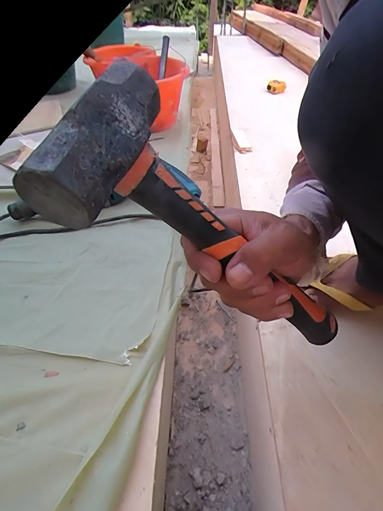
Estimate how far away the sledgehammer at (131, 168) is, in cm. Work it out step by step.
Opposite edges: (84, 92), (332, 341)
True span across the line of sight ≈ 26.6 cm
Span in the image = sqrt((332 - 84)^2 + (341 - 92)^2) = 351 px
Focal length ≈ 280 px
Depth = focal length * true span / span in the image = 280 * 26.6 / 351 = 21.2 cm
